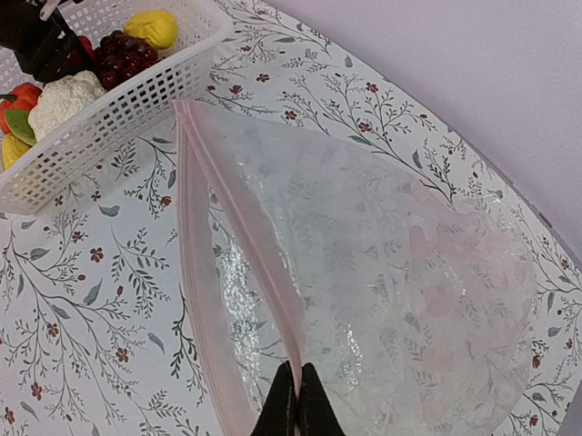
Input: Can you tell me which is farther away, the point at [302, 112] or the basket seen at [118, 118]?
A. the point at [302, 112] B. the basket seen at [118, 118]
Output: A
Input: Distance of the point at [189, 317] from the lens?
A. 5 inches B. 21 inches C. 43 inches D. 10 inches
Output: D
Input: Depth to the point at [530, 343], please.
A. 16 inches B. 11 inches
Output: B
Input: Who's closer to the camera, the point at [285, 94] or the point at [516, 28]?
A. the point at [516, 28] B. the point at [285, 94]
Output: A
